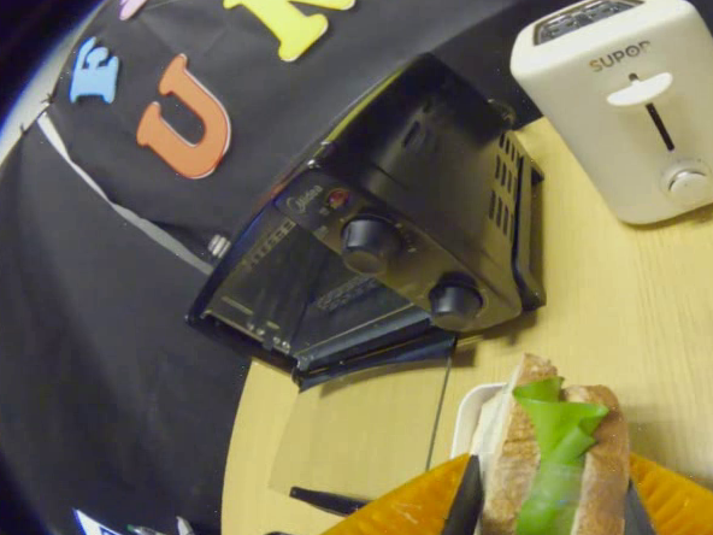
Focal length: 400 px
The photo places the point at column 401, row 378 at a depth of 36.0 centimeters.
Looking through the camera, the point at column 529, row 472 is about 9.6 centimeters away.
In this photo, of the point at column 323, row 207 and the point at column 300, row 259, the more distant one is the point at column 300, row 259.
